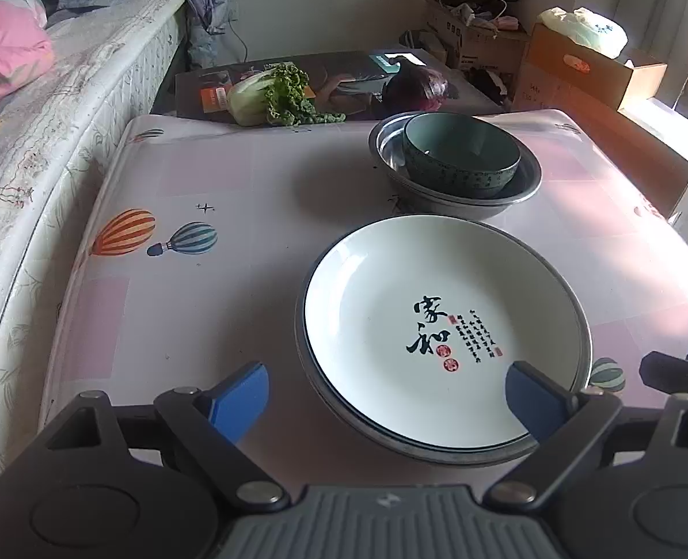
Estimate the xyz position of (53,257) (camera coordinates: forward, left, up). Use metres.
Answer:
(0.434, 0.353, 0.024)

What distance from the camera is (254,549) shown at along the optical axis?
4.9cm

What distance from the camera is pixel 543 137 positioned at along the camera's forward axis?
0.518 metres

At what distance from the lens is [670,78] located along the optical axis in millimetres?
1022

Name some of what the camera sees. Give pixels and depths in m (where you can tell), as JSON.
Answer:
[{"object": "bed", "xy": [38, 117], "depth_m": 0.424}, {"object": "pink checked tablecloth", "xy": [198, 174], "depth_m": 0.423}, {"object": "wider steel bowl", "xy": [527, 179], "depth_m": 0.368}, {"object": "white plate", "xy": [443, 329], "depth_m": 0.289}, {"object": "leafy cabbage", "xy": [268, 95], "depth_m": 0.530}, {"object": "teal bowl", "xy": [460, 153]}]

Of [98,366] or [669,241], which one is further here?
[669,241]

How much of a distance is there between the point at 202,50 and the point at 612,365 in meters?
1.672

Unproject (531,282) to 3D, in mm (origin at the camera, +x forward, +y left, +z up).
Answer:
(299, -139, -3)

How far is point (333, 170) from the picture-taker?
0.432 m

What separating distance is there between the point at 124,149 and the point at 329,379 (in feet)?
1.395

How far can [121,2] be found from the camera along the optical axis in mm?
900

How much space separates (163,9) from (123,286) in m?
0.971

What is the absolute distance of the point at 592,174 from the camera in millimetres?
468

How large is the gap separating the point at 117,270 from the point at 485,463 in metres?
0.314

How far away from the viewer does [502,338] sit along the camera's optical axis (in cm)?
28.5

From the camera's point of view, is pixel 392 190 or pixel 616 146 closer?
pixel 392 190

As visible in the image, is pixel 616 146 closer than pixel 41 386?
No

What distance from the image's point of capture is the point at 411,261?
0.320 metres
